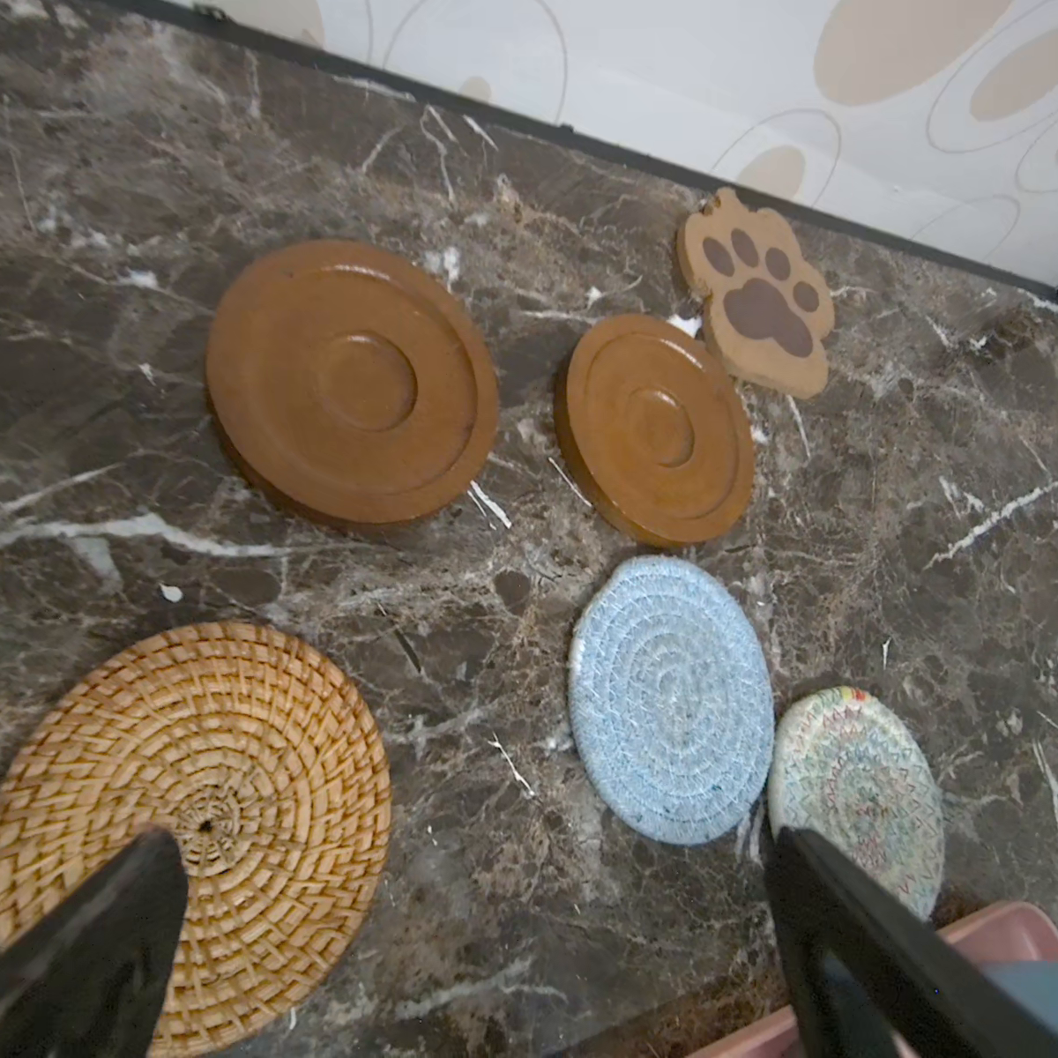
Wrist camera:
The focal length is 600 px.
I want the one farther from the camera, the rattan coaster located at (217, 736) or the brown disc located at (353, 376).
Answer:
The brown disc.
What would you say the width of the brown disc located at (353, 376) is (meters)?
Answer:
0.108 meters.
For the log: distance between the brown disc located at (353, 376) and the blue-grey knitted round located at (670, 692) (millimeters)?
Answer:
175 millimeters.
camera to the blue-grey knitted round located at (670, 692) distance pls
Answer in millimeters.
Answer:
247 millimeters.
